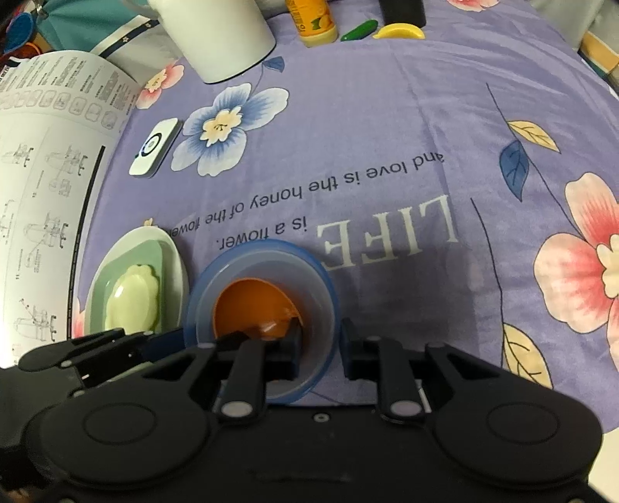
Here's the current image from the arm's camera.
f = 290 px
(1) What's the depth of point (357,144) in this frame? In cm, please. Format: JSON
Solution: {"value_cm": 24.4}
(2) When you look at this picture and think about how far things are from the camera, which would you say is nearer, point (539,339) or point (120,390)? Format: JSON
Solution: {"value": "point (120,390)"}
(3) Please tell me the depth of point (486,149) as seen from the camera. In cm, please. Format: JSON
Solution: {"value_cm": 20.1}
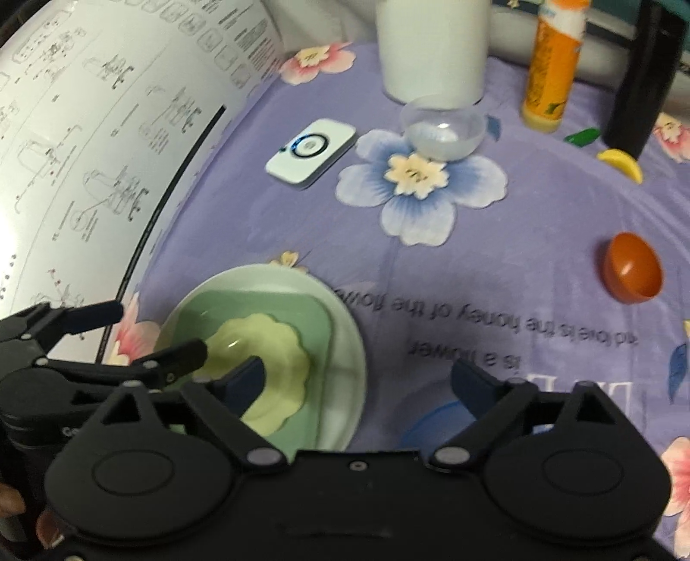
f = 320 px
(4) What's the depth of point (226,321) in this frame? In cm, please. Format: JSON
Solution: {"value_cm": 24.9}
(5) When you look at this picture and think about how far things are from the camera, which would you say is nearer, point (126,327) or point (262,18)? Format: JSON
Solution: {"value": "point (126,327)"}
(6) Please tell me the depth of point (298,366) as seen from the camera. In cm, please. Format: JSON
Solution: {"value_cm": 22.4}
